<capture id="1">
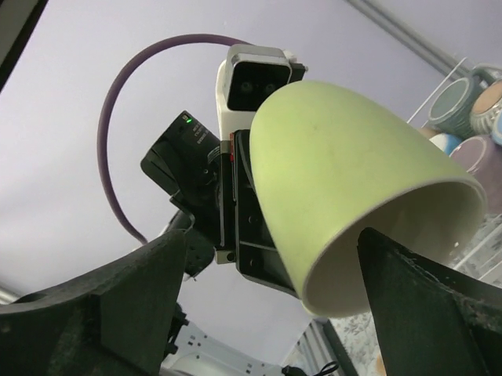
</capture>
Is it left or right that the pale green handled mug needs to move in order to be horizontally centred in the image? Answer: left
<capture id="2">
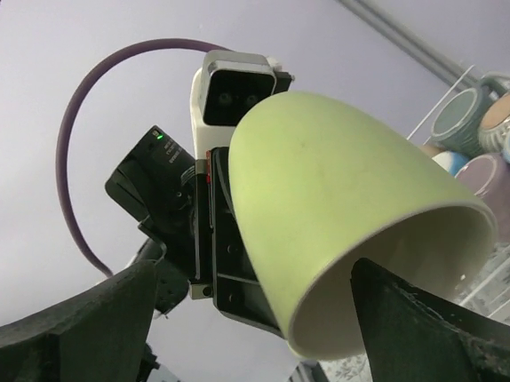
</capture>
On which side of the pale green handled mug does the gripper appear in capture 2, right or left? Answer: left
